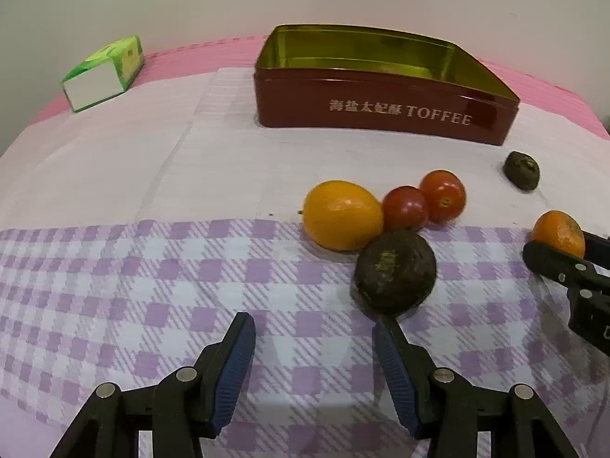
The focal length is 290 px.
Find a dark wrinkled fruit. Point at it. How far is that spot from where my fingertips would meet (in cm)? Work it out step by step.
Where the fingertips would meet: at (312, 317), depth ≈ 13.1 cm
Dark wrinkled fruit: at (396, 268), depth ≈ 11.5 cm
Forward = object depth − fingertip depth = 11.5 − 13.1 = -1.6 cm
Right of the fingertips ≈ 3.5 cm
Down from the fingertips ≈ -2.4 cm
Straight-line distance = √(forward² + right² + down²) = √((-1.6)² + 3.5² + (-2.4)²) = 4.5 cm
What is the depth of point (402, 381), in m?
0.080
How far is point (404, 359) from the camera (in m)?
0.085
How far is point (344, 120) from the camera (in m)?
0.208
